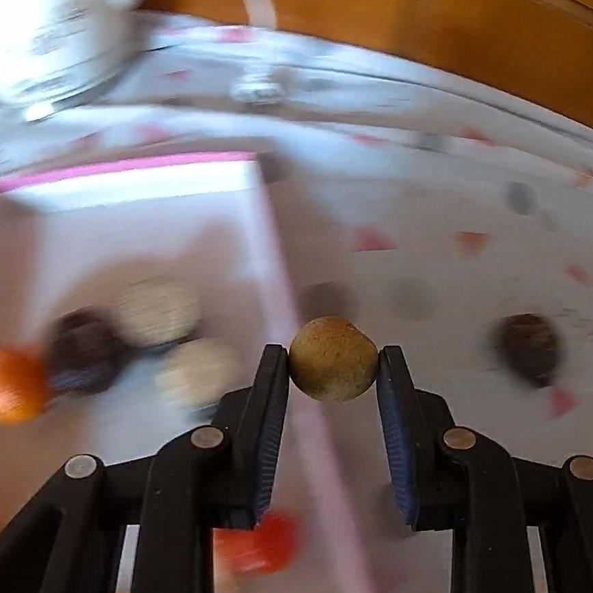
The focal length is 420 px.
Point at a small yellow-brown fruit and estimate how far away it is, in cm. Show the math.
Location: (332, 359)
Endpoints: (288, 355), (378, 362)
Size in pixels = sqrt((378 - 288)^2 + (362 - 355)^2) = 90 px
Actual size ≈ 2.5 cm
Depth = focal length * actual size / size in pixels = 420 * 2.5 / 90 = 11.7 cm
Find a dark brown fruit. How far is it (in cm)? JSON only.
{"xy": [530, 346], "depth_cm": 22.8}
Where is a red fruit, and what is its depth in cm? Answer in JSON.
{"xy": [266, 542], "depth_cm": 13.5}
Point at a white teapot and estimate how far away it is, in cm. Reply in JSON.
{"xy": [50, 11], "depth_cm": 24.5}
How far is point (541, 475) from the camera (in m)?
0.064
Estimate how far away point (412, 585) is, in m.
0.148
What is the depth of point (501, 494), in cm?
5.7
